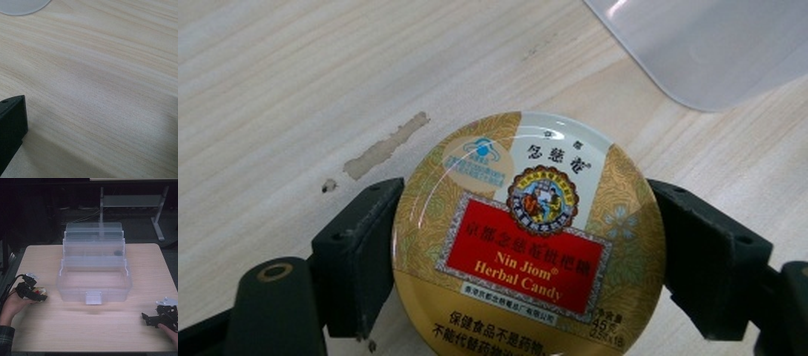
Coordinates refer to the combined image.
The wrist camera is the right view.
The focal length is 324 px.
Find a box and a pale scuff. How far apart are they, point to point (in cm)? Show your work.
Box: pixel (705, 44), depth ≈ 14.7 cm
Pale scuff: pixel (386, 147), depth ≈ 12.8 cm
Offset across the image ≈ 14.8 cm
Depth offset = 14.7 − 12.8 = 1.9 cm
Distance = √(offset across the image² + depth offset²) = √(14.8² + 1.9²) = 14.9 cm
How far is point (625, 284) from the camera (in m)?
0.074
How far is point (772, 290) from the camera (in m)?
0.063
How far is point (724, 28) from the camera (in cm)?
14.9
